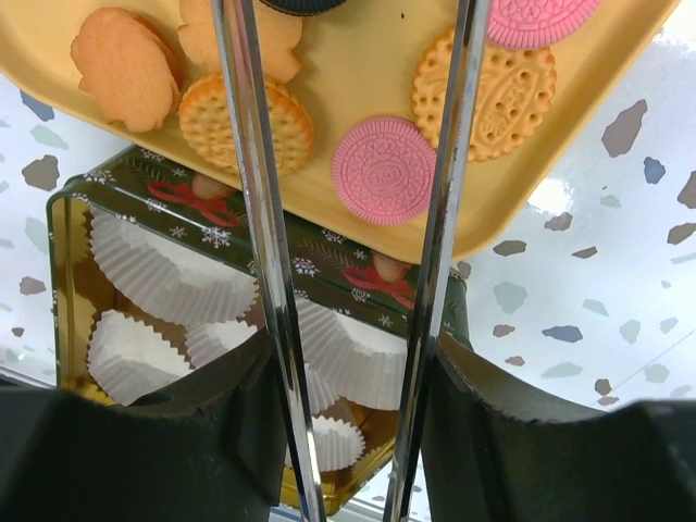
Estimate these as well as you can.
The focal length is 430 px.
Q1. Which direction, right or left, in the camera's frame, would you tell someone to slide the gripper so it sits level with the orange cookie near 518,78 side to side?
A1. right

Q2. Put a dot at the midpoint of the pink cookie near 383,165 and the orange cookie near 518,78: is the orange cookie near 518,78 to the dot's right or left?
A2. right

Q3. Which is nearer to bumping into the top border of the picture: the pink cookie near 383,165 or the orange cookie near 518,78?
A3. the orange cookie

